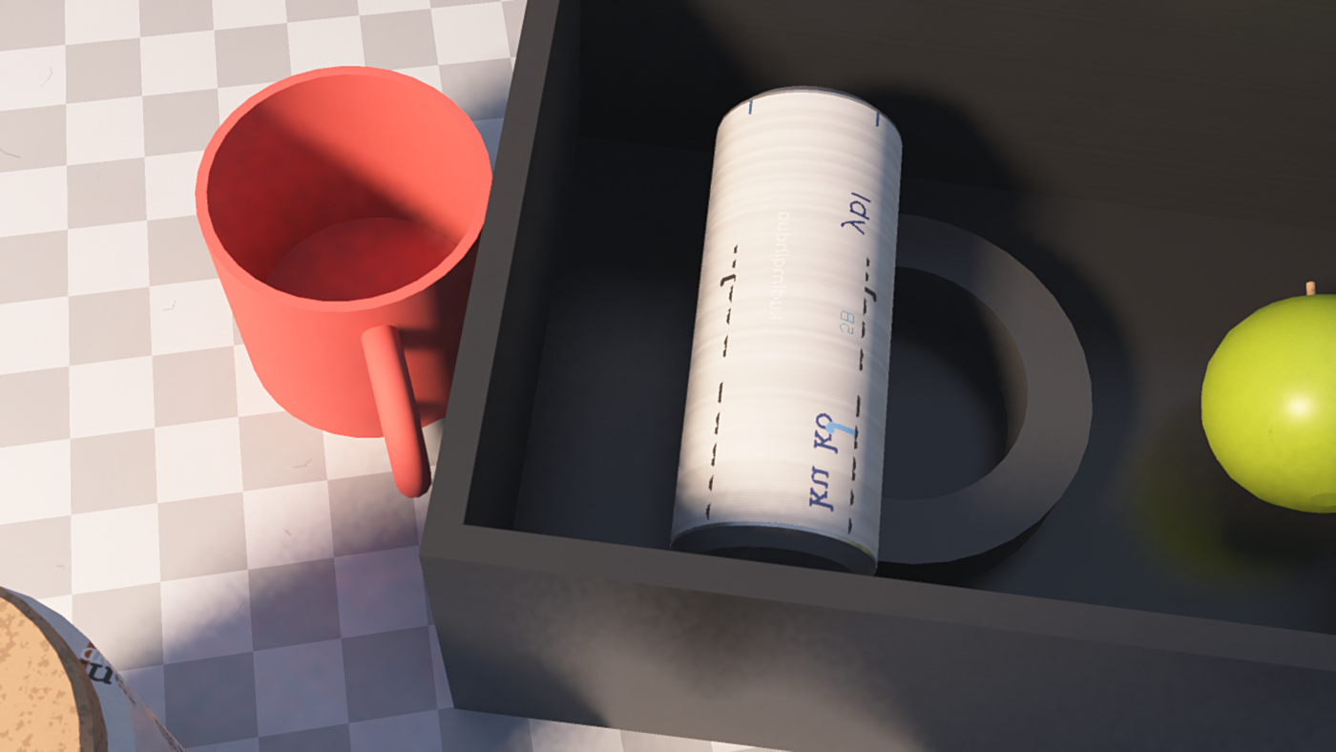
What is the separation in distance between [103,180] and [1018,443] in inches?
11.66

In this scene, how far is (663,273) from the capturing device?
0.506 m

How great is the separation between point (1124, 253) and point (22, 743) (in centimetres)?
36.3

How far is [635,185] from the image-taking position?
52.1 centimetres

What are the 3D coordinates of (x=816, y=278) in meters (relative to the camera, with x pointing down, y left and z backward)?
(-0.025, -0.038, -0.417)

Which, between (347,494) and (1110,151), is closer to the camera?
(347,494)

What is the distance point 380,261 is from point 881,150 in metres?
0.162

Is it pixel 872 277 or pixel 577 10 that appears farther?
pixel 577 10

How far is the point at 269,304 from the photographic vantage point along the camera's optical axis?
16.30 inches

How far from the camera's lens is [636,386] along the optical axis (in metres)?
0.488

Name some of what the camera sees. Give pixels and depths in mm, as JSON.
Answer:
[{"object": "mug", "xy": [348, 230], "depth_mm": 506}]

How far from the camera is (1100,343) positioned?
1.653 feet

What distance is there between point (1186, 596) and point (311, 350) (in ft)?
0.846

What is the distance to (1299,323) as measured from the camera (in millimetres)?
443

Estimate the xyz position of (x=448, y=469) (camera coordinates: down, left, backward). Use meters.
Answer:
(0.020, 0.047, -0.346)

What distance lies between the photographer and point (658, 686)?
402 millimetres

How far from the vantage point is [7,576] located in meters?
0.453

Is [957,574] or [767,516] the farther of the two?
[957,574]
